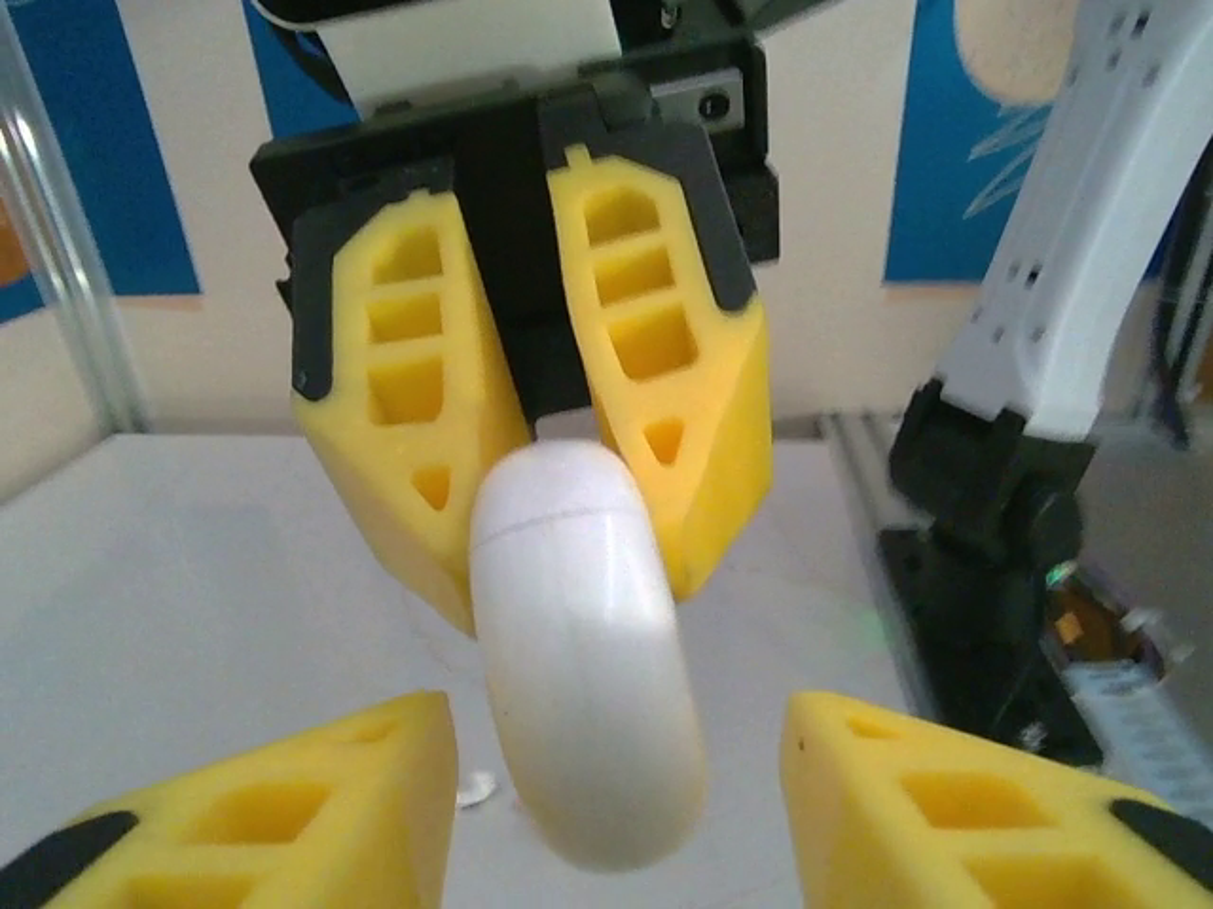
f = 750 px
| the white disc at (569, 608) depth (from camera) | 0.07 m |
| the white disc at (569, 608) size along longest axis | 0.04 m |
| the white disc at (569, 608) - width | 0.02 m |
